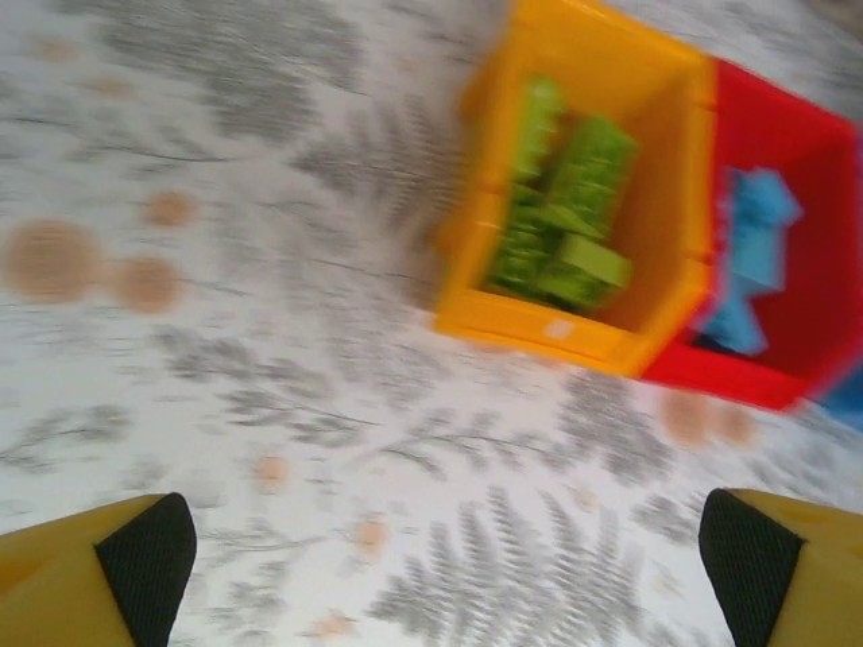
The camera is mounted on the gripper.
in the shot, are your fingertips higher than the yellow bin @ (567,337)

No

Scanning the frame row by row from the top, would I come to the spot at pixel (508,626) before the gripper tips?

No

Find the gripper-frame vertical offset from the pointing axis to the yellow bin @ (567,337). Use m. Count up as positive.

-0.053

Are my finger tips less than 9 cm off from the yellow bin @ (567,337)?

No

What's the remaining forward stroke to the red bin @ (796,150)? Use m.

0.285

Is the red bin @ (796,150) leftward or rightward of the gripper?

right

